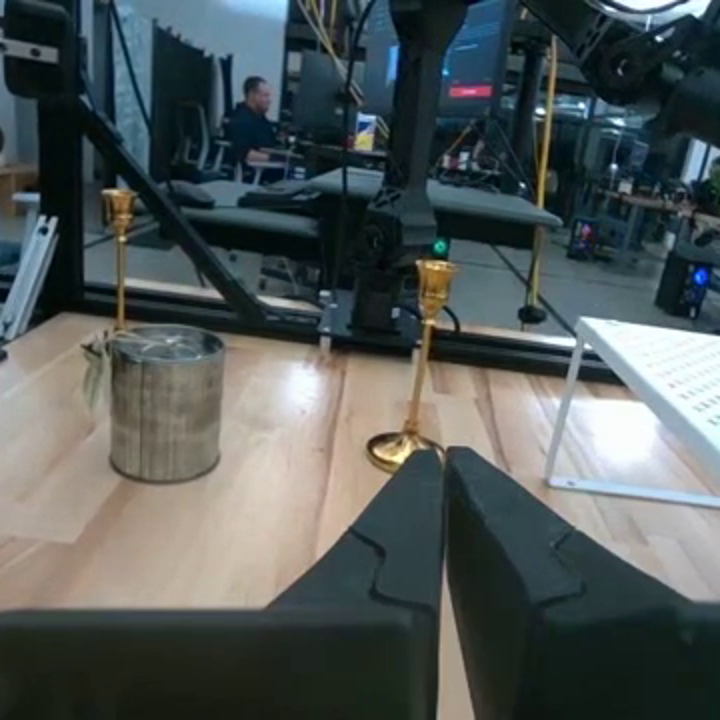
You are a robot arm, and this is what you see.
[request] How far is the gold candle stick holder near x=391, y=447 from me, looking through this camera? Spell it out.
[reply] Fifty-three centimetres
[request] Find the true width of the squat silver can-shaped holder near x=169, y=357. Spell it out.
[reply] Seven centimetres
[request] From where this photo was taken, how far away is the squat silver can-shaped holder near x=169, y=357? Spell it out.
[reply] Forty-three centimetres
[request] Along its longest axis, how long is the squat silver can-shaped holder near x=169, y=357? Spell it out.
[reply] Eleven centimetres
